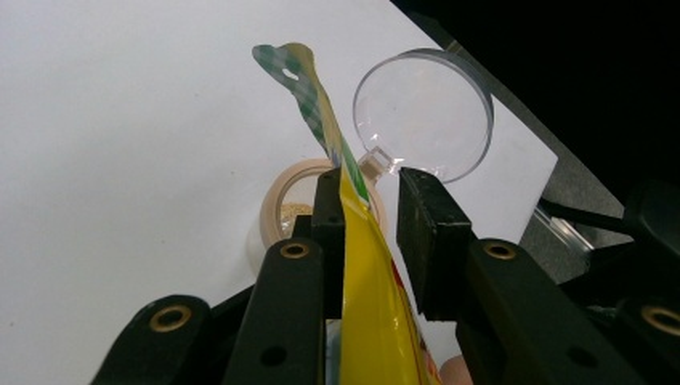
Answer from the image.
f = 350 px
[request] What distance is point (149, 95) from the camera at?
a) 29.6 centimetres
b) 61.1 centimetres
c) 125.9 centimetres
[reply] a
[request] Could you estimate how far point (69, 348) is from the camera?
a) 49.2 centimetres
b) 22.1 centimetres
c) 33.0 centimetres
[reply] b
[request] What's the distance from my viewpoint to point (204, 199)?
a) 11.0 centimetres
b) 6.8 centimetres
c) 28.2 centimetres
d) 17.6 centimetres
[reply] c
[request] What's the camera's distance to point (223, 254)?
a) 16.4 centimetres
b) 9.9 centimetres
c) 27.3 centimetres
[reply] c
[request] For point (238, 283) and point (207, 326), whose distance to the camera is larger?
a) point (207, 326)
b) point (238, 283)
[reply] b
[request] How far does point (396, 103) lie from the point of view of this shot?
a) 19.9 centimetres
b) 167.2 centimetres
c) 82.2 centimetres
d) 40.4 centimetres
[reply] a
